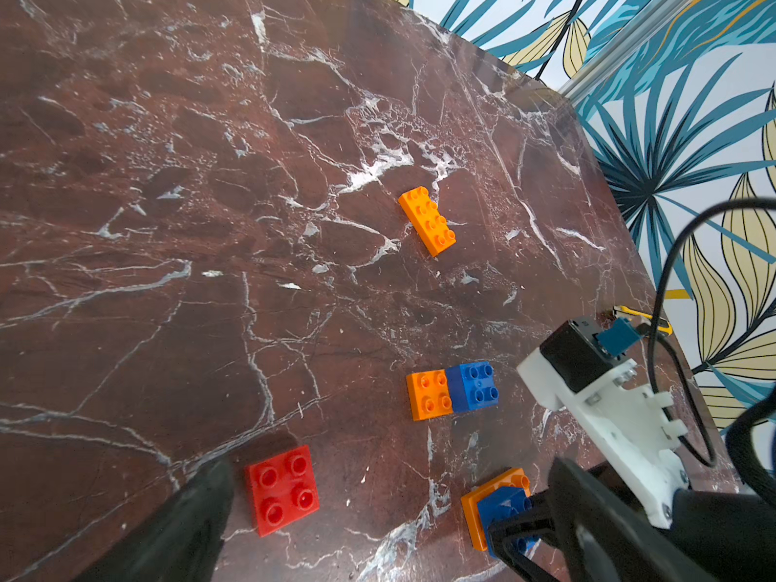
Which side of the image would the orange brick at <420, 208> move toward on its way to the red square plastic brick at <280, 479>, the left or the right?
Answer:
left
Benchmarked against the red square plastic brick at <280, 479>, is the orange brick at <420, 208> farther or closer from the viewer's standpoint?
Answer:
farther
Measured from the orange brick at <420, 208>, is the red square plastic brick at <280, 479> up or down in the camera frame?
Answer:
down
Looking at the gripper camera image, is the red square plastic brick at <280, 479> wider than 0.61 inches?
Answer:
Yes.
